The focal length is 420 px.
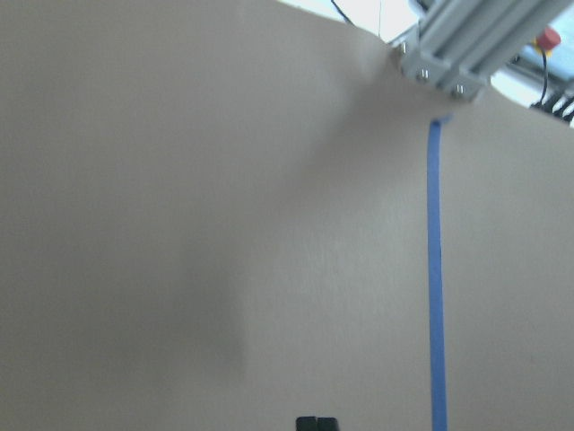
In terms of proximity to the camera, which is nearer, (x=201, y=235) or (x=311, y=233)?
(x=201, y=235)

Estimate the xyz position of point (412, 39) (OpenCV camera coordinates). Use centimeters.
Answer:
(9.1, -13.0, 30.3)

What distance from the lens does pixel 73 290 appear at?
0.191 metres

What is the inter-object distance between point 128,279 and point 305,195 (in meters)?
0.110

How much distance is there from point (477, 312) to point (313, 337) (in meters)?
0.114

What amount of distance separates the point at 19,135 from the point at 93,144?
0.113 ft

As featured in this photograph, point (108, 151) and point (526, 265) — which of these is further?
point (526, 265)

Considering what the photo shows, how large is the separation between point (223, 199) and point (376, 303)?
0.347 ft

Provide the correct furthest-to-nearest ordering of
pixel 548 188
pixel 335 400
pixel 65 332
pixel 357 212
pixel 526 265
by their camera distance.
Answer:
pixel 548 188
pixel 526 265
pixel 357 212
pixel 335 400
pixel 65 332

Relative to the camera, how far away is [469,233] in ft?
0.936

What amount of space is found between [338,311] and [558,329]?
0.164 meters

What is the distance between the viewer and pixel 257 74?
10.79 inches

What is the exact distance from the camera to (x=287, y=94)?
27.6 centimetres

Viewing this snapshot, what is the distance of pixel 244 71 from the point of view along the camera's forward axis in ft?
0.890

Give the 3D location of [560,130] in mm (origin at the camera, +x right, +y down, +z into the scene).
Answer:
(240, -77, 366)

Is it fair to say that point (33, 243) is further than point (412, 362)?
No

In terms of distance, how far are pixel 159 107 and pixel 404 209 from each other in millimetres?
165

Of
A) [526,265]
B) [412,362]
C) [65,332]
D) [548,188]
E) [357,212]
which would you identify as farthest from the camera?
[548,188]

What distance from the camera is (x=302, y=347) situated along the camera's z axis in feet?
0.711

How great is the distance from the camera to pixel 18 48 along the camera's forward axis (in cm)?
22.4

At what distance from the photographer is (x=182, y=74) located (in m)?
0.254

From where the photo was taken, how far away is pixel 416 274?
0.258 m

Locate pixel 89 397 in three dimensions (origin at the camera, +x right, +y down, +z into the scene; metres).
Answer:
(-0.085, 0.076, 0.177)
